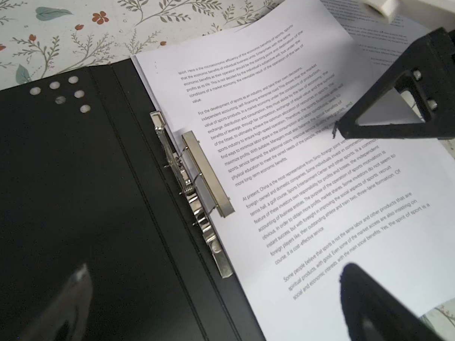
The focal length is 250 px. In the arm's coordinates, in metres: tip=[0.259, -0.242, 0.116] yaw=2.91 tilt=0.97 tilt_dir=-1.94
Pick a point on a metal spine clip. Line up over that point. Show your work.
Metal spine clip: pixel (188, 189)
Spot straight below the gripper: (186, 280)
Error right in the picture: about -0.001 m
Error up in the picture: about 0.058 m
Picture right, in the arm's axes = (cos(yaw), sin(yaw)) = (cos(2.91), sin(2.91)) = (-0.973, 0.230)
Picture up, in the arm's axes = (-sin(yaw), cos(yaw)) = (-0.230, -0.973)
Move = error right * picture right + error up * picture up = -0.001 * (-0.973, 0.230) + 0.058 * (-0.230, -0.973) = (-0.012, -0.057) m
Goal = tip + move = (0.259, -0.242) + (-0.012, -0.057) = (0.247, -0.299) m
Distance to move = sqrt((-0.012)^2 + (-0.057)^2) = 0.058 m
Lined up to begin with (within 0.02 m)? 0.058 >= 0.02, so no
